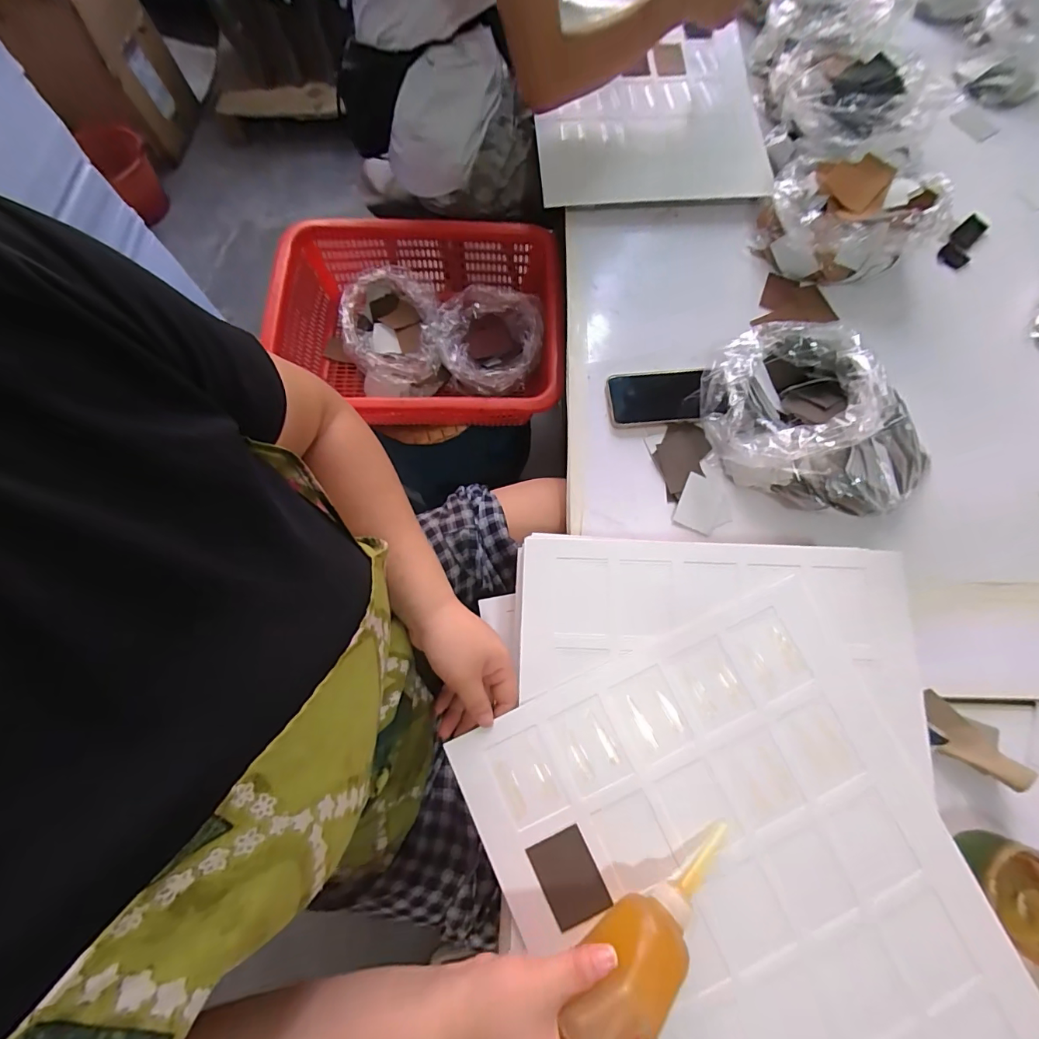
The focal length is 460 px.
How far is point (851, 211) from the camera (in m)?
0.598
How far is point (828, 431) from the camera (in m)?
0.476
